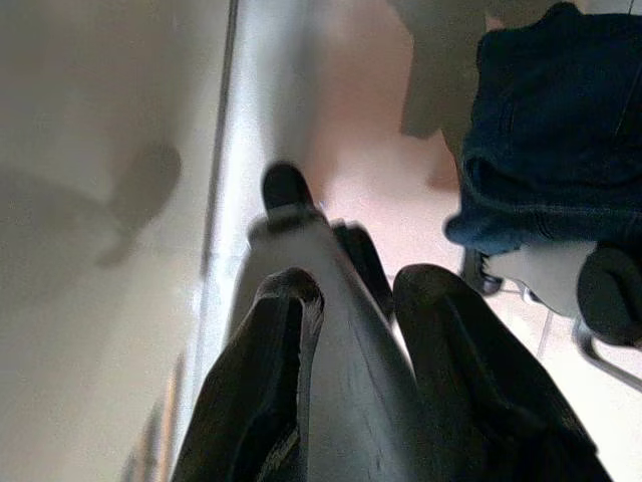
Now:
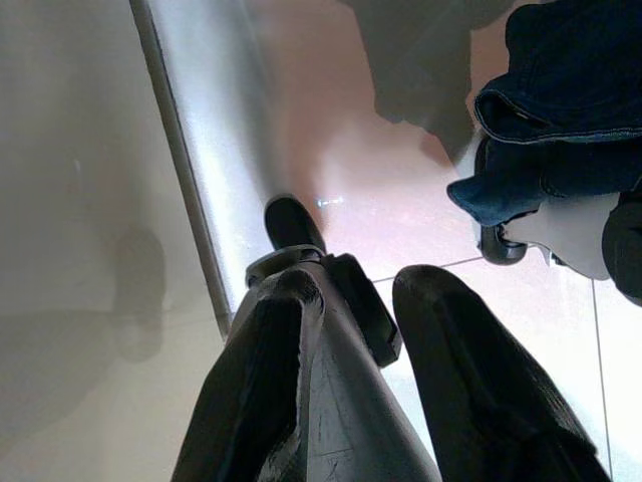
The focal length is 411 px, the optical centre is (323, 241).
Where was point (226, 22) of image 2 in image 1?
out of view
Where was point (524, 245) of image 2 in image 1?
[500, 281]
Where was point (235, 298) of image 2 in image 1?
[218, 245]
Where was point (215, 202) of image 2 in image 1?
[233, 144]
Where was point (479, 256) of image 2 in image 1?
hidden
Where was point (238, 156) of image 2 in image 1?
[272, 108]
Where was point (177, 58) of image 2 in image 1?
out of view
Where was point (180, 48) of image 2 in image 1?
out of view
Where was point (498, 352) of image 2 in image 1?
on the gripper
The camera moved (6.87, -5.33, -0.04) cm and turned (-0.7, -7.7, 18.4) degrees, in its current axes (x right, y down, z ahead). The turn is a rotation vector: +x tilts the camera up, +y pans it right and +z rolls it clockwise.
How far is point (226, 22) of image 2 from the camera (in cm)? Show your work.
Same point in image 1: out of view, so can't triangulate
Depth by eye ≈ 53.9 cm
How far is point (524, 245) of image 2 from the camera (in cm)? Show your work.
Same point in image 1: (500, 281)
Lens distortion: small
Corrected for the turn = (500, 281) rotated by (0.7, 7.7, -18.4) degrees = (572, 207)
Disparity in x = 572 − 524 = 48 px
Pixels from centre = 572 − 323 = 249 px
Depth = (focal length × move right − pixels from centre × move ahead) ÷ disparity = (411 × 6.87 − 249 × (-0.04)) ÷ 48 = (2823.57 − (-9.96)) ÷ 48 = 2833.53 ÷ 48 = 59.0 cm
